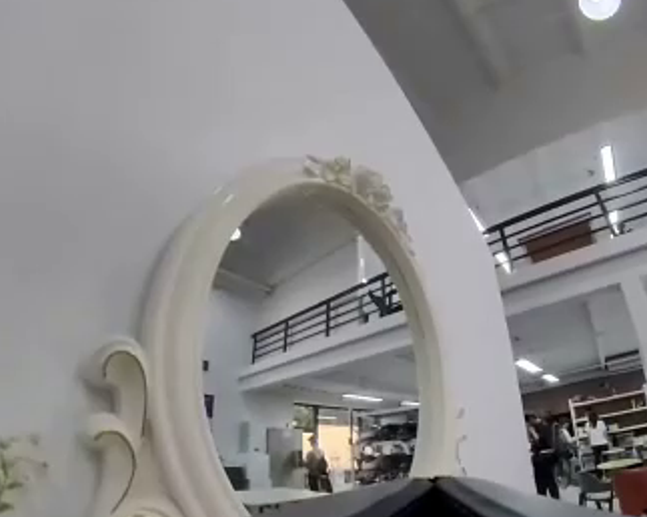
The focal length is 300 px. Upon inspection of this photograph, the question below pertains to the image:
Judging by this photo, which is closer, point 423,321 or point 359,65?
point 423,321

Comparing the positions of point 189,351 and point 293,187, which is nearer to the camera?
point 189,351

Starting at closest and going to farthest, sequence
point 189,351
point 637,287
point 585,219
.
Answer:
1. point 189,351
2. point 637,287
3. point 585,219

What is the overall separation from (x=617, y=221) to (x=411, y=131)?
3.36 metres

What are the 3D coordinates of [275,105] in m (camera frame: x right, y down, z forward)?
(-0.098, -0.278, 0.564)

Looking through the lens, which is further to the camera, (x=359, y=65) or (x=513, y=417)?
(x=359, y=65)

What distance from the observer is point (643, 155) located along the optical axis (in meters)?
3.38

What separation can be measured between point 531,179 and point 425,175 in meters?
4.86

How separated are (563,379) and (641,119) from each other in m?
5.19

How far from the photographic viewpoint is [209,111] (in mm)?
447

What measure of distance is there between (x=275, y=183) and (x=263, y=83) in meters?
0.25

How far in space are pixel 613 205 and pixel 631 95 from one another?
7.361 feet

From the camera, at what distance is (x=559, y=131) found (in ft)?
12.41

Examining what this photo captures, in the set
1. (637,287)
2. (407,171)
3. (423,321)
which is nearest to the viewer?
(423,321)

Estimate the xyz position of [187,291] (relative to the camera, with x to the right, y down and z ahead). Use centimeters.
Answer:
(-13.4, 2.8, 30.4)

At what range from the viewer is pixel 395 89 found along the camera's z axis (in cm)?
124.8

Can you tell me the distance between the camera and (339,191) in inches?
21.80

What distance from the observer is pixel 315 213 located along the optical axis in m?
0.54

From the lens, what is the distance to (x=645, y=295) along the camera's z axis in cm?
174.7

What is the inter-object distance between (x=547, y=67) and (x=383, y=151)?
15.610 ft

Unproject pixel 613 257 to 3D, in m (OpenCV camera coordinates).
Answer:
(2.962, -0.166, 2.203)

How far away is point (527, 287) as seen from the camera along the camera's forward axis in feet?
9.56

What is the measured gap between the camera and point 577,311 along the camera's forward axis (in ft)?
8.96
